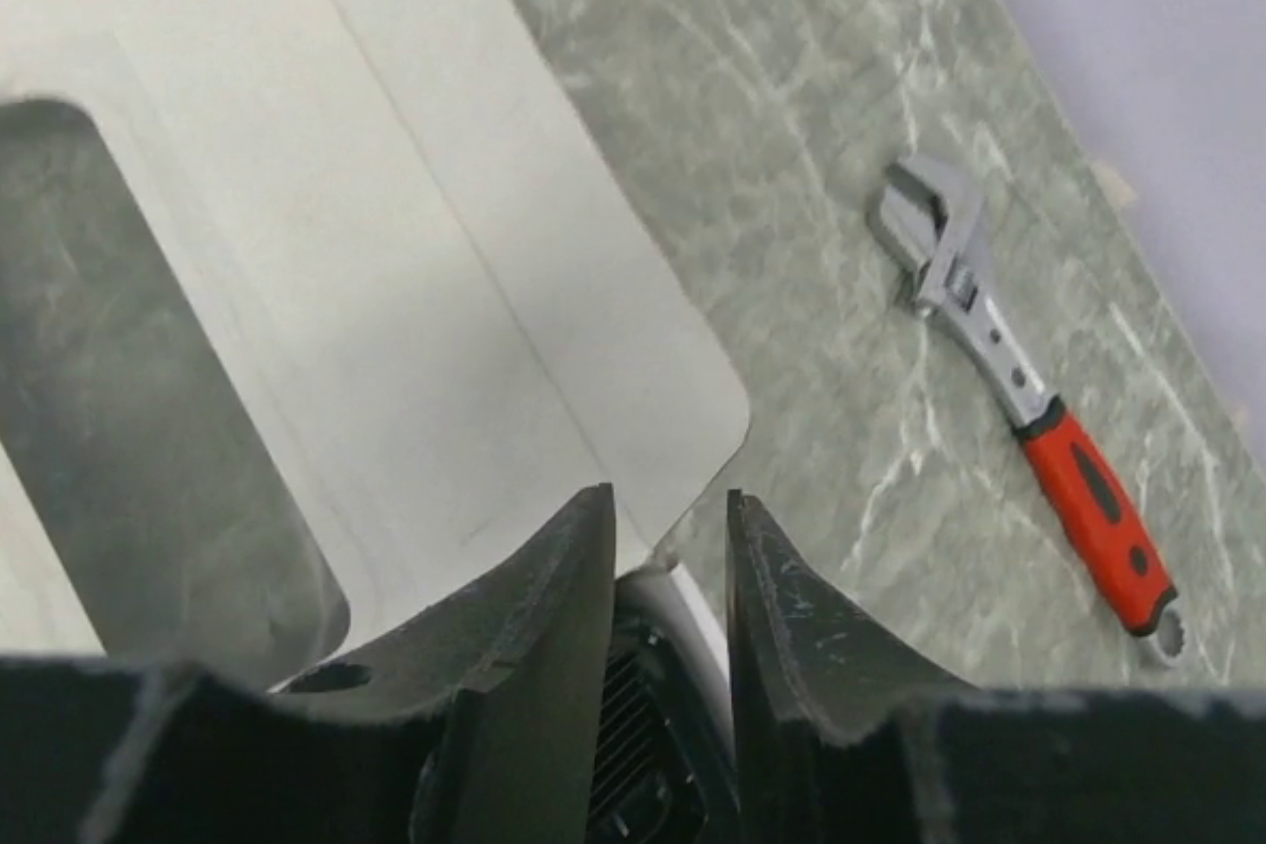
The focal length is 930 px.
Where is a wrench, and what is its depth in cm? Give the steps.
Position in the image: (933, 204)
Edges: (900, 158), (1160, 663)
Apparent size = √((1160 - 900)² + (663 - 158)²) = 568 px
Actual size ≈ 24.9 cm
Distance = focal length × actual size / apparent size = 930 × 24.9 / 568 = 40.8 cm
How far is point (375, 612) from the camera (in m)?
0.210
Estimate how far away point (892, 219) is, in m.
0.375
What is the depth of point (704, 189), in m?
0.348
